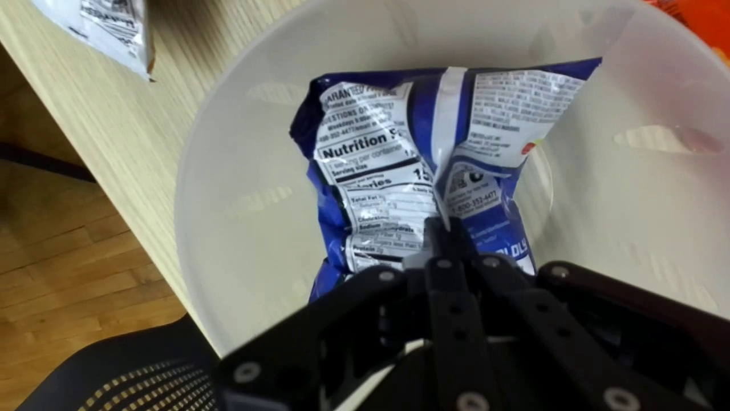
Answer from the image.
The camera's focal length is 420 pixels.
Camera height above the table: 212 millimeters.
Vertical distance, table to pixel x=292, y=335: 141 millimeters.
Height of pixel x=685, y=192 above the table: 0 millimeters.
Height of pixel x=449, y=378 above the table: 153 millimeters.
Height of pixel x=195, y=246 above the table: 73 millimeters.
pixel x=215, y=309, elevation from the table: 73 millimeters.
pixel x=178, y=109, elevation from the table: 0 millimeters.
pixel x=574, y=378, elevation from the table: 149 millimeters.
